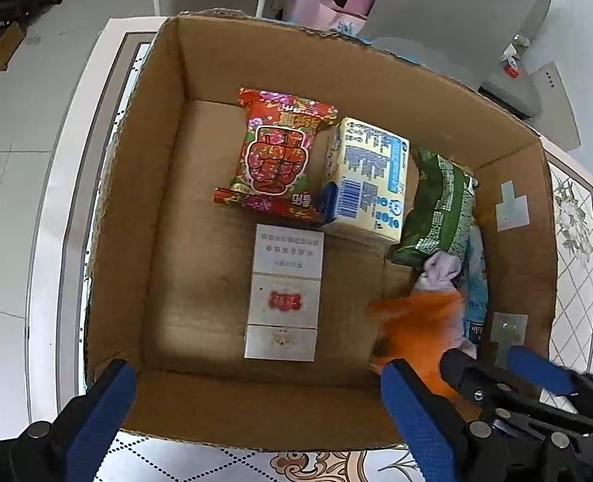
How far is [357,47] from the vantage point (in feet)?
0.627

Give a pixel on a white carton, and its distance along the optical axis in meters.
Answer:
(286, 290), 0.243 meters

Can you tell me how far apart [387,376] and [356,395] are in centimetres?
14.7

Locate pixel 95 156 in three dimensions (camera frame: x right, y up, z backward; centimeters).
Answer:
(-17.8, 8.1, -24.3)

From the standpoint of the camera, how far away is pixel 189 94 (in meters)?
0.254

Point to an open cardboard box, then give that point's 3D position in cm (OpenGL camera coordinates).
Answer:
(129, 227), at (-10.0, 1.0, -17.5)

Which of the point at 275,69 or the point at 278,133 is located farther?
the point at 278,133

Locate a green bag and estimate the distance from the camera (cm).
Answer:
[439,206], 26.1 cm

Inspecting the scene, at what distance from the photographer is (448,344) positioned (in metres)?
0.229

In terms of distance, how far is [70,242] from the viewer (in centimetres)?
22.8

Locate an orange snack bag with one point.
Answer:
(423, 327)

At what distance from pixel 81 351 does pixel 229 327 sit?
0.135m

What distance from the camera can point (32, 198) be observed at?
0.817m

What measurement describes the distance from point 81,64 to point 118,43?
1.025m

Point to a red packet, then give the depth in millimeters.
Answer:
[281,153], 243 millimeters

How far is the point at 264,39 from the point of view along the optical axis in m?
0.189

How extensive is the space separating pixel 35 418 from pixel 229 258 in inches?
9.68

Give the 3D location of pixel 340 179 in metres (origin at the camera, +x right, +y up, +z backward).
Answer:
(0.034, 0.047, -0.241)

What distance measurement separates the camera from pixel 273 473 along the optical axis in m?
0.241

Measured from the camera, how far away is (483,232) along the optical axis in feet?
1.012

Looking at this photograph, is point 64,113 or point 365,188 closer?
point 365,188

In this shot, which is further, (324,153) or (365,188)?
(324,153)
